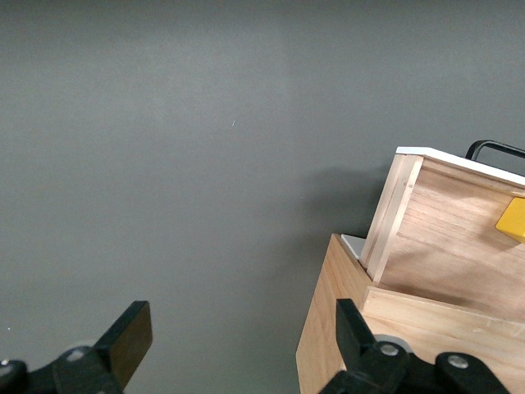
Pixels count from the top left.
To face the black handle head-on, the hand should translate 269 mm to the right and 111 mm up.
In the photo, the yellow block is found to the right of the gripper.
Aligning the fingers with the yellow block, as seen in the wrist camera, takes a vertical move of 11 mm up.
